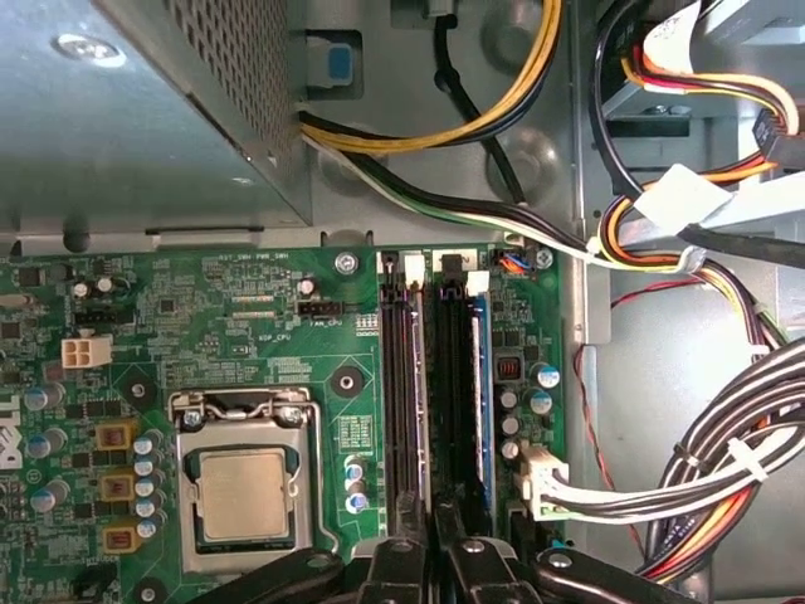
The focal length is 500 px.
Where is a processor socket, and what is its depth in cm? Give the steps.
Location: (243, 495)
Edges: (179, 485), (310, 473)
Size in pixels = √((310 - 179)² + (485 - 473)²) = 132 px
True size ≈ 4.7 cm
Depth = focal length · true size / size in pixels = 500 · 4.7 / 132 = 17.8 cm
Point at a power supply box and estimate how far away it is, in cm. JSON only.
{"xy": [126, 101], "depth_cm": 6.7}
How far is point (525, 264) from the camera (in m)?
0.176
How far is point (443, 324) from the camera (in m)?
0.175
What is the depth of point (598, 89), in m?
0.128
